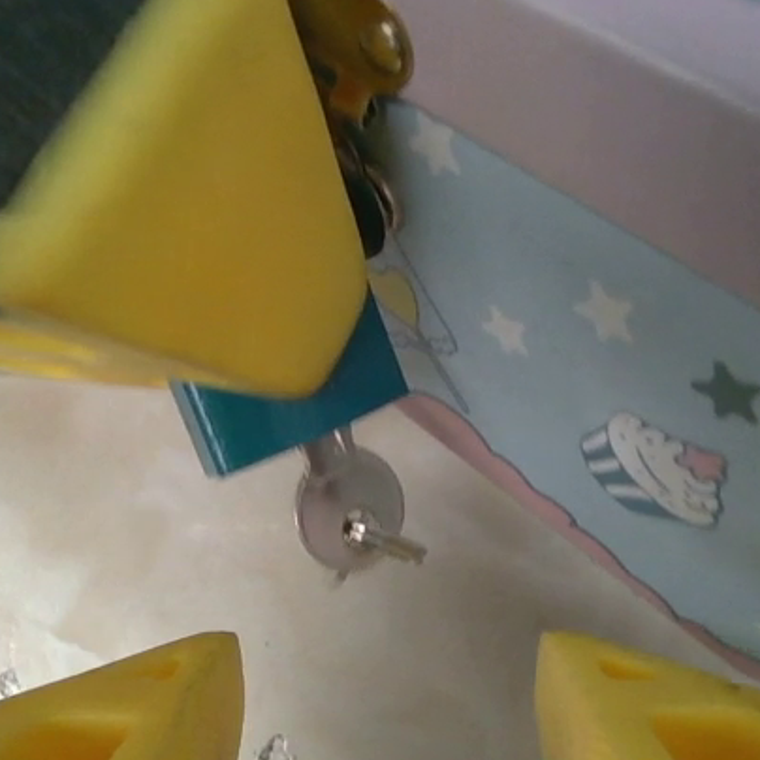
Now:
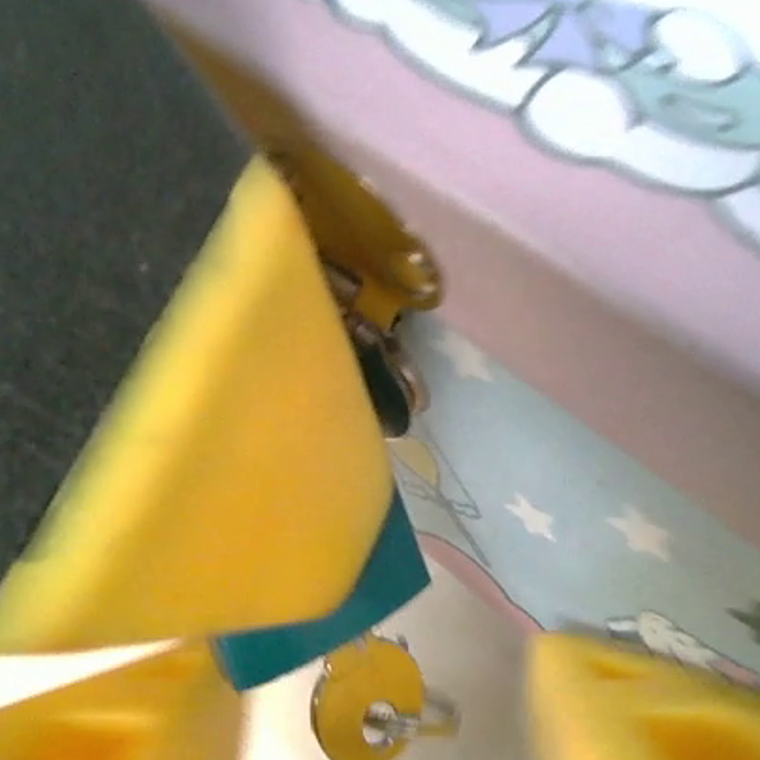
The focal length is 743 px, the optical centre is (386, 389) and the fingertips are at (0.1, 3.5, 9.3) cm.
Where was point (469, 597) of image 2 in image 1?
[449, 458]
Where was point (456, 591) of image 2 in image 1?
[437, 456]
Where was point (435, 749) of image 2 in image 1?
[404, 570]
